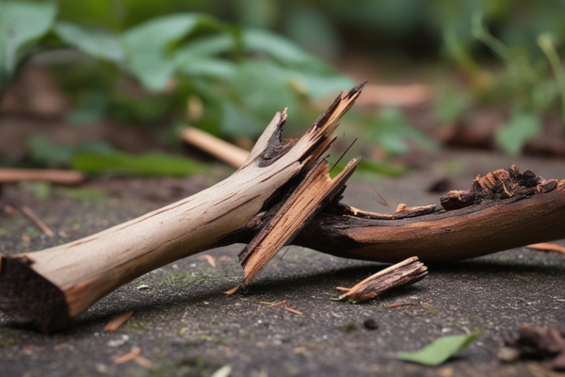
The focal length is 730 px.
range offset the spot at x=151, y=32 behind the small wood fragment on ground near x=386, y=280 ... 12.8 inches
range offset the green leaf near x=137, y=164 behind the splintered wood end near x=292, y=217 ... 11.2 inches
range offset the spot at x=310, y=221 behind the fallen leaf near x=438, y=350 ... 2.4 inches
range offset the spot at x=519, y=84 behind the spot at x=83, y=263 ... 22.3 inches
